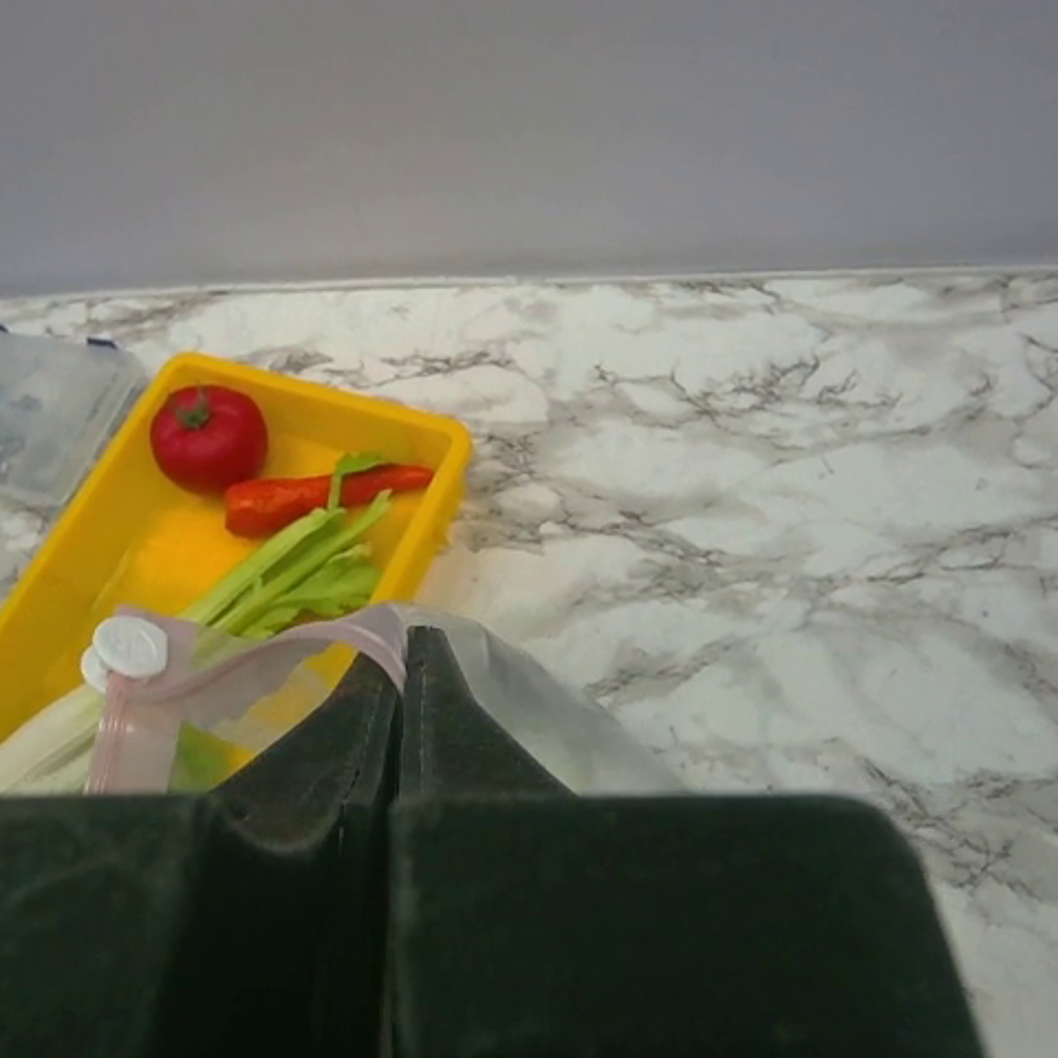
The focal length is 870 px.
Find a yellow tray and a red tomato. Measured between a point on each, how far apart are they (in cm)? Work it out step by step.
Yellow tray: pixel (139, 541), depth ≈ 62.5 cm
Red tomato: pixel (208, 428), depth ≈ 58.4 cm
Difference across the image ≈ 9.8 cm
Depth difference = 62.5 - 58.4 = 4.1 cm
Distance = √(difference across the image² + depth difference²) = √(9.8² + 4.1²) = 10.6 cm
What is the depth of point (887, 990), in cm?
2.9
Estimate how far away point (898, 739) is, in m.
0.46
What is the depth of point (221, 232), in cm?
69.8
